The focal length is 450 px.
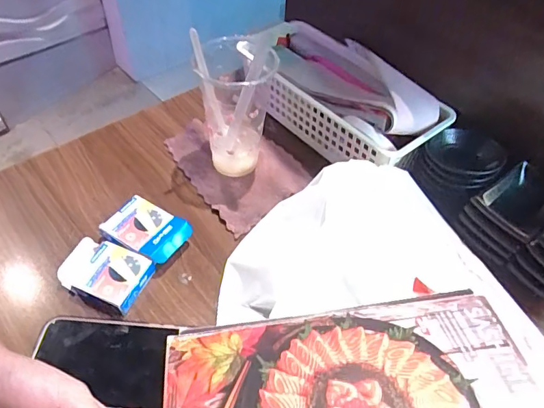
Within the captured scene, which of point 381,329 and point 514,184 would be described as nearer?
point 381,329

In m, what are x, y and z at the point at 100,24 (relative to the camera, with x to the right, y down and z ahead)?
(-0.599, -0.629, 1.549)

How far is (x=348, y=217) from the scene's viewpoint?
0.468m

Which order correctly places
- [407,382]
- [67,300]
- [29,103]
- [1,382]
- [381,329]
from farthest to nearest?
[29,103] > [67,300] > [381,329] > [407,382] > [1,382]

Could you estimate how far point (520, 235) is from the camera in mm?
456

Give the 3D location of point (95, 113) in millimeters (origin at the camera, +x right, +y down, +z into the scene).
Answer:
(-631, -321, 1579)

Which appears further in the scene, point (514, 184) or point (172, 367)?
point (514, 184)

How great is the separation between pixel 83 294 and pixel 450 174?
1.351 ft

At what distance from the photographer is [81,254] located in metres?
0.463

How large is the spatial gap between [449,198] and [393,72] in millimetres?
194

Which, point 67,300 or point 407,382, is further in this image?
point 67,300

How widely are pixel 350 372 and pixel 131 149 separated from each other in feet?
1.309

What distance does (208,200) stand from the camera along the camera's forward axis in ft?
1.777

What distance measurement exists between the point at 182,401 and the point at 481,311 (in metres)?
0.281

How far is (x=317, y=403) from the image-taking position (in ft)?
1.136

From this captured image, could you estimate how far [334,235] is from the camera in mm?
466

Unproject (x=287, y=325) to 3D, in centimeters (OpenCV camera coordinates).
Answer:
(1.4, 11.3, 41.4)

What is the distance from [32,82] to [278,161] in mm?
1320

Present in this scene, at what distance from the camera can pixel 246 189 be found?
21.96 inches

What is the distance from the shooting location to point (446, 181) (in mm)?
501

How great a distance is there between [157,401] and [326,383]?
5.71 inches

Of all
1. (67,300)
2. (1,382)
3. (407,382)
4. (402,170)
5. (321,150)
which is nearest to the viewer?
(1,382)

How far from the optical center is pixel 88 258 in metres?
0.460
